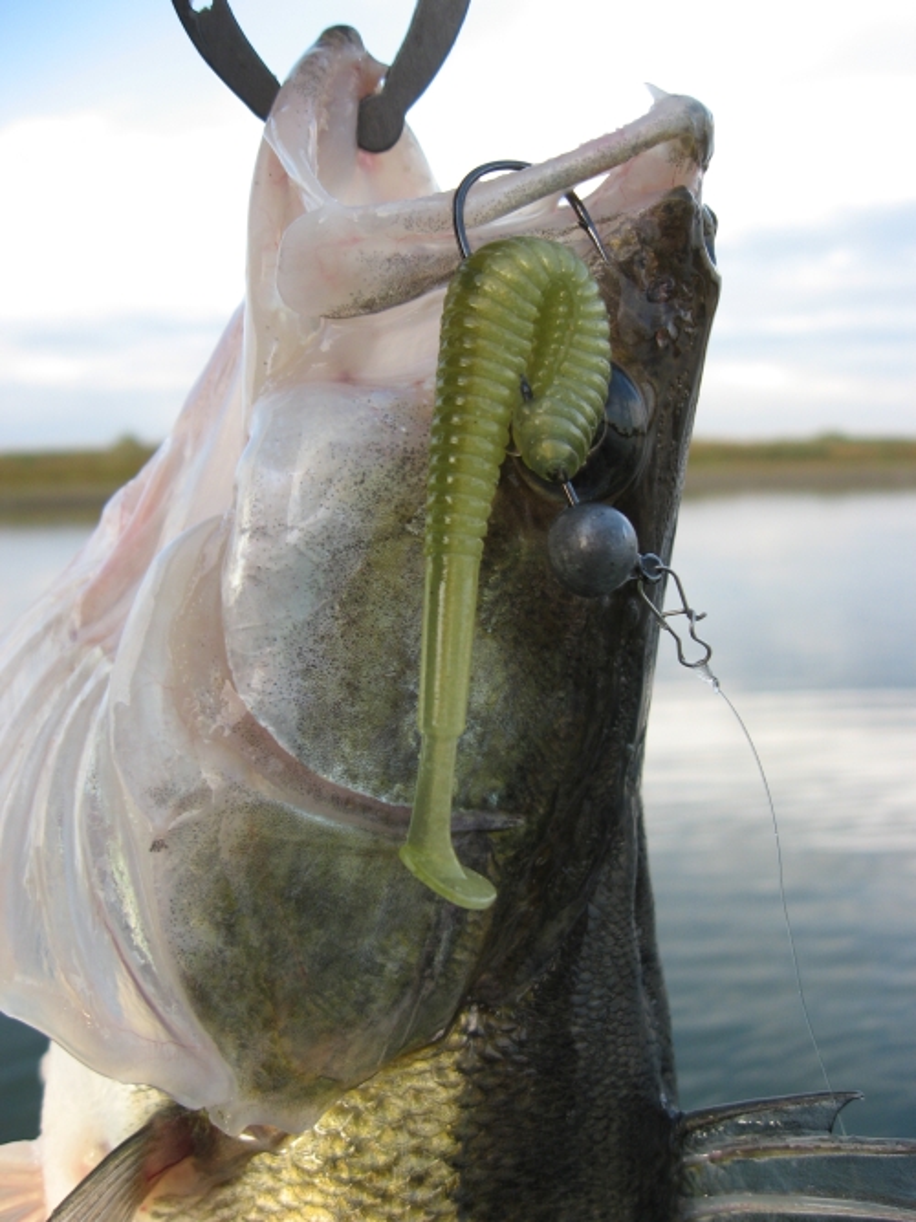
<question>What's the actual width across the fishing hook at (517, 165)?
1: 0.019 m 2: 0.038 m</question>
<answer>1</answer>
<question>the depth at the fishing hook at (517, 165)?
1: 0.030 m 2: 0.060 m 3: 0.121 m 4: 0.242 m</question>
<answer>4</answer>
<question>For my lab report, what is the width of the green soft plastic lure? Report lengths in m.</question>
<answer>0.017 m</answer>
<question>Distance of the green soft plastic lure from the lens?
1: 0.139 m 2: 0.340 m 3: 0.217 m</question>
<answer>3</answer>
